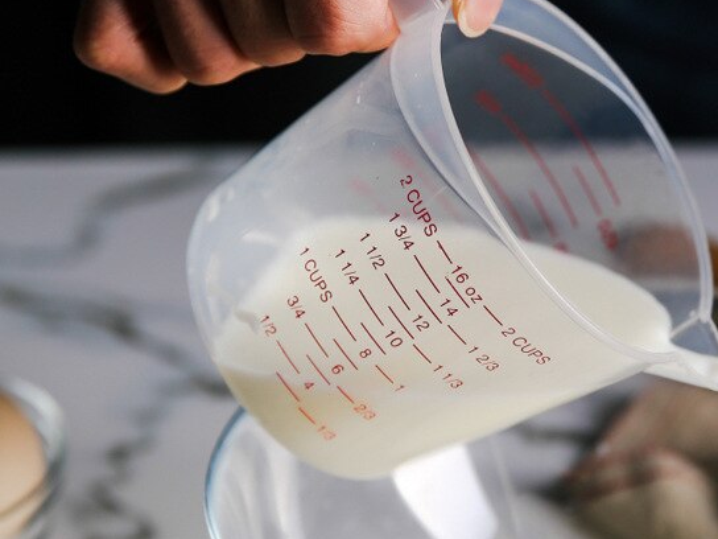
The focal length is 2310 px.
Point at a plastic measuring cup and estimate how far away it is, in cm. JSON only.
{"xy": [452, 235], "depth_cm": 55.4}
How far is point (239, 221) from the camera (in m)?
0.597
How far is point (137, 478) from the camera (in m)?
0.761
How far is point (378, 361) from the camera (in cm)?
57.2
